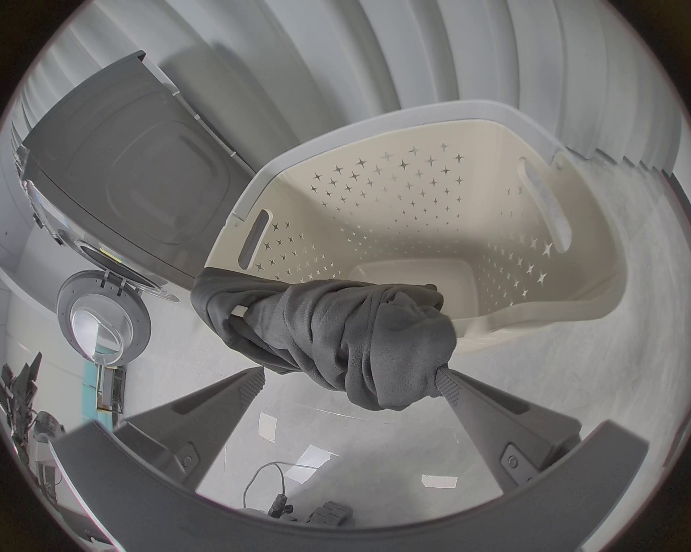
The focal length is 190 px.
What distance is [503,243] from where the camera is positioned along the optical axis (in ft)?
0.728

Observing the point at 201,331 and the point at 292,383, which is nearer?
the point at 292,383

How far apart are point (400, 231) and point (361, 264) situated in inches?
6.99

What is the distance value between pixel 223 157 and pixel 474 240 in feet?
2.160

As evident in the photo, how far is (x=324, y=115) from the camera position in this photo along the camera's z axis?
0.476m

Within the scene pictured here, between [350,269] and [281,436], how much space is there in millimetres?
518

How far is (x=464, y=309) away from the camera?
37.3 centimetres

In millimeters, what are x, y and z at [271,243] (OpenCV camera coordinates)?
(-128, -55, 305)

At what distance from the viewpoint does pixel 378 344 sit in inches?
3.75

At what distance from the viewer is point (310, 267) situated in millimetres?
397

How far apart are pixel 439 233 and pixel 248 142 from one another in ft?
2.139

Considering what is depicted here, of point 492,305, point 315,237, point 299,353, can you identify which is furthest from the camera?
point 315,237

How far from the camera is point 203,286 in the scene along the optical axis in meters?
0.176

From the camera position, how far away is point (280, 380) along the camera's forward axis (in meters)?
0.482

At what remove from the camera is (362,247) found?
1.546ft

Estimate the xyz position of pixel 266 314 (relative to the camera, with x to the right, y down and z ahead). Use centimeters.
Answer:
(-6.9, 3.4, 15.3)

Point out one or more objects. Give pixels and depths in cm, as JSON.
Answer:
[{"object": "garment", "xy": [338, 335], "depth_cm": 11.5}]

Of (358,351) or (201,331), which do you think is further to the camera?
(201,331)
